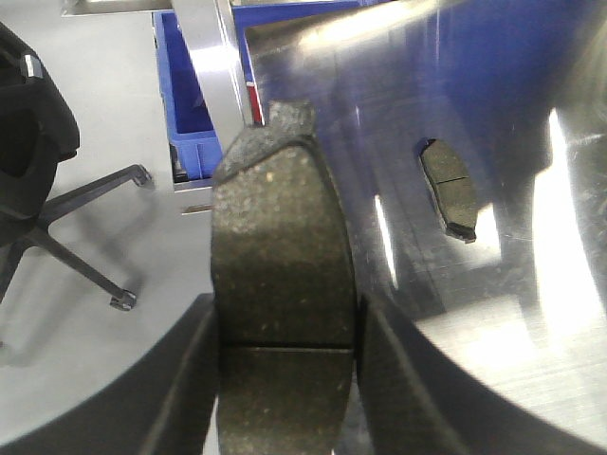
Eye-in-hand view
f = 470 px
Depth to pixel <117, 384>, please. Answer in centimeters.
7.8cm.

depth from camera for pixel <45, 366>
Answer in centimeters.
118.6cm.

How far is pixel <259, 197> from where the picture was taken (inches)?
4.1in.

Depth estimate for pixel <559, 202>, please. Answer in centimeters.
42.4cm.

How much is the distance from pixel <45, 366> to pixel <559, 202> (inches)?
47.8in.

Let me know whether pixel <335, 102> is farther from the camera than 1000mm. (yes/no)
No.

